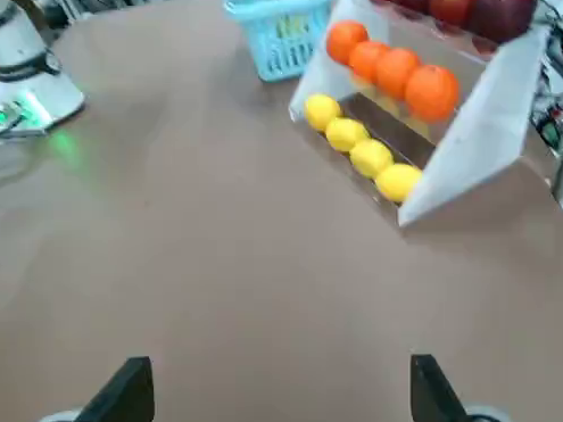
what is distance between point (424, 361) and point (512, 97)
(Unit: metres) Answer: Around 0.554 m.
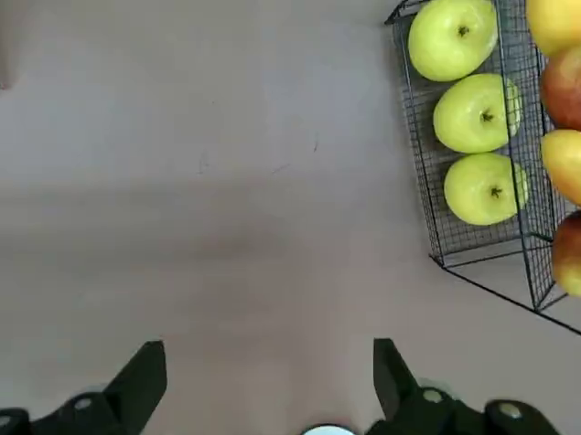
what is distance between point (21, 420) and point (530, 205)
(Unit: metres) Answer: Around 0.683 m.
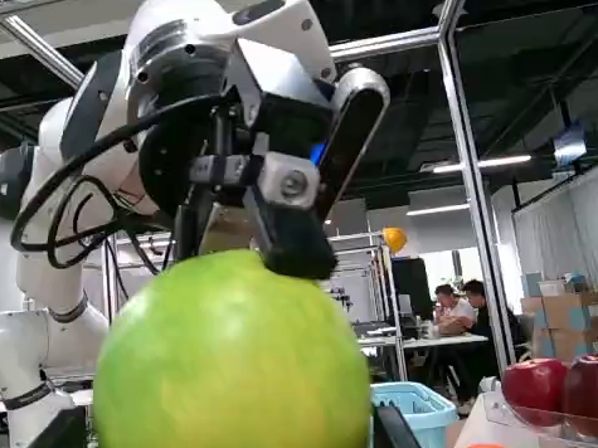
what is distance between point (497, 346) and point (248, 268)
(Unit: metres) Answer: Around 1.399 m.
